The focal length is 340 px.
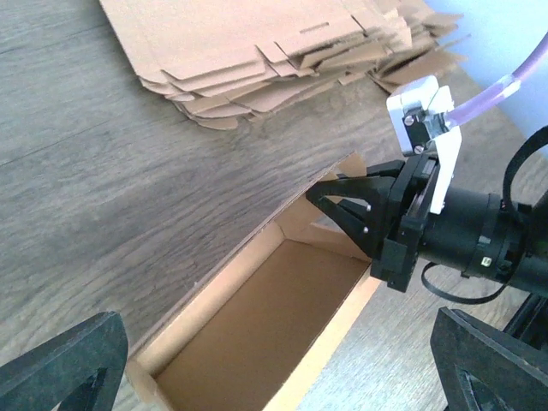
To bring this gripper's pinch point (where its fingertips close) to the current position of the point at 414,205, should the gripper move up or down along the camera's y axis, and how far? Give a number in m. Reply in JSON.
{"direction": "up", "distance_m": 0.037}

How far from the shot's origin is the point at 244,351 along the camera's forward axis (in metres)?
0.27

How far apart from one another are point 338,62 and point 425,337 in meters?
0.36

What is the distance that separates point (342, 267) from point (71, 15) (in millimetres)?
463

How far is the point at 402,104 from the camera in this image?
0.20m

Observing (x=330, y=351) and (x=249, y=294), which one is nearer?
(x=330, y=351)

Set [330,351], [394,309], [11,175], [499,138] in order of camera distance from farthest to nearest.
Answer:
[499,138]
[394,309]
[11,175]
[330,351]

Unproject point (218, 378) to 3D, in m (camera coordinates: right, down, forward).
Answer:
(-0.045, 0.130, 0.255)

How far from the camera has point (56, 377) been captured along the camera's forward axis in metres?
0.07

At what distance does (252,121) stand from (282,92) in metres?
0.05

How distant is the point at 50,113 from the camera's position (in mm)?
370

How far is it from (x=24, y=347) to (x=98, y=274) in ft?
0.26

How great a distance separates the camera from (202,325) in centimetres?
31.4

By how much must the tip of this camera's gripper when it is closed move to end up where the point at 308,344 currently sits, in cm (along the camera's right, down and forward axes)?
(2.2, 6.3, 14.5)

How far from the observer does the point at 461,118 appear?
180mm

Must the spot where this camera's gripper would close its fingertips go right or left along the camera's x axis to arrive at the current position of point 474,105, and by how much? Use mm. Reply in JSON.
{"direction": "right", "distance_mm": 103}

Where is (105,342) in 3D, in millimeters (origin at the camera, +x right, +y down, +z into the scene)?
(-44, 35, 86)

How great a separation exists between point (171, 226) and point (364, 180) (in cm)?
21.1

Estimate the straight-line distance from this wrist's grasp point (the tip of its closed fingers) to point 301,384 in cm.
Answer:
15.7

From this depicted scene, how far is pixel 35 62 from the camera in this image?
1.279ft

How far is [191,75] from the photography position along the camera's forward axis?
0.40 meters

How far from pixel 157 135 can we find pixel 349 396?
35.6cm

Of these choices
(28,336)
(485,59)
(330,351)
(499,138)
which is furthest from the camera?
(485,59)

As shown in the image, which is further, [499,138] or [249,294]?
[499,138]

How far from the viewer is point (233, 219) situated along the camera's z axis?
381mm

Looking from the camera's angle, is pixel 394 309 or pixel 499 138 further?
pixel 499 138

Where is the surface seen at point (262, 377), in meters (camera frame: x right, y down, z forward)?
(-0.011, 0.120, 0.237)
